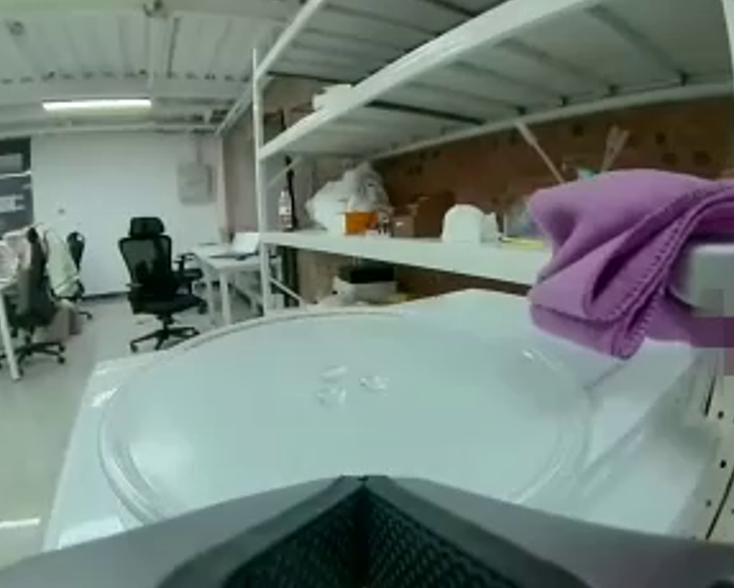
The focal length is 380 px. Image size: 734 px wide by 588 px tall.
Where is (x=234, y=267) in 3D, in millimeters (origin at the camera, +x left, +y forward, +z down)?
(1061, 2977, -215)

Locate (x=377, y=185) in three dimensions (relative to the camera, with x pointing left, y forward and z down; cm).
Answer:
(-4.9, 178.0, -51.4)

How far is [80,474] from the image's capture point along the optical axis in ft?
0.51

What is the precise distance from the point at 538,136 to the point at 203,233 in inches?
197.22

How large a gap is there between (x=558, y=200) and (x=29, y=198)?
652.5 cm

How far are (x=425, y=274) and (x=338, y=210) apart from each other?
1.597 ft

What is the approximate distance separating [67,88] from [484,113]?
4.64m

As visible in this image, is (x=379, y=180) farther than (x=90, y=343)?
No

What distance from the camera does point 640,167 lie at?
0.94m

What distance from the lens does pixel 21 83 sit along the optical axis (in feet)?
10.16

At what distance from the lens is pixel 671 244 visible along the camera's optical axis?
11.7 cm

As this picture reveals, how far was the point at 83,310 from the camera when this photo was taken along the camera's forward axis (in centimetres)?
423.4

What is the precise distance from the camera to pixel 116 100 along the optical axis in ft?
11.57

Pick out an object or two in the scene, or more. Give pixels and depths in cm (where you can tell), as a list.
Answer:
- cloth (645, 251): 12.4 cm
- plate (361, 400)

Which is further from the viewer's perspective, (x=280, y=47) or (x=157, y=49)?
(x=157, y=49)

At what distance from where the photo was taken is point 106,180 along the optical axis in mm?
4542

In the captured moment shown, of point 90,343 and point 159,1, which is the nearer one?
point 159,1

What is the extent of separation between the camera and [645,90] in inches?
32.58
